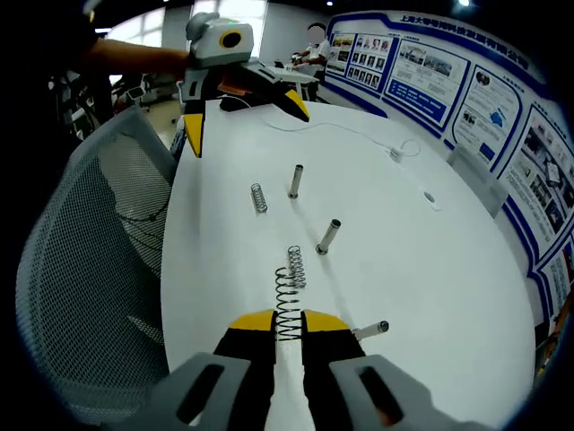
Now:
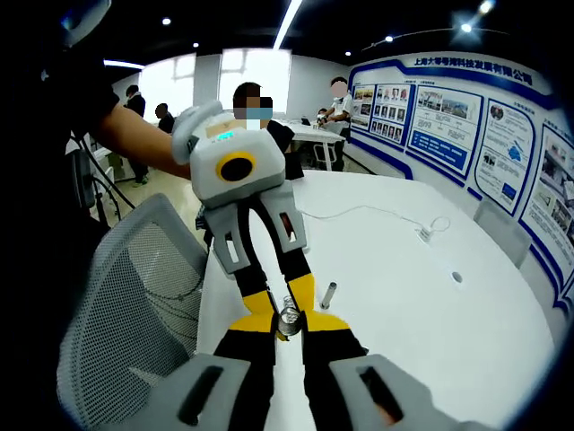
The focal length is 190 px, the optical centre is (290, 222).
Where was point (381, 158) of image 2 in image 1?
[356, 103]
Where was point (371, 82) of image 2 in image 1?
[352, 31]
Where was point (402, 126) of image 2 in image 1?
[380, 74]
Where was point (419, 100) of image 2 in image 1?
[401, 52]
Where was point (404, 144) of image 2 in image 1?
[380, 91]
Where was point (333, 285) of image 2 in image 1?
[299, 167]
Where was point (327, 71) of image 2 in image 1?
[305, 18]
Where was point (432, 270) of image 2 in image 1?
[403, 185]
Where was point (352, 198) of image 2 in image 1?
[321, 121]
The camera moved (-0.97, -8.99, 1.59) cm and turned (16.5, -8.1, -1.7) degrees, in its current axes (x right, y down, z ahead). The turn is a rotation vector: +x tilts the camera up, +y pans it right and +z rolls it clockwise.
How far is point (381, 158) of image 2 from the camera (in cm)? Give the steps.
Same point in image 1: (356, 103)
Lens distortion: too large to triangulate
Estimated depth ≈ 310.9 cm
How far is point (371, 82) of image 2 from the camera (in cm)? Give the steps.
Same point in image 1: (352, 31)
Lens distortion: too large to triangulate
Estimated depth ≈ 282.9 cm
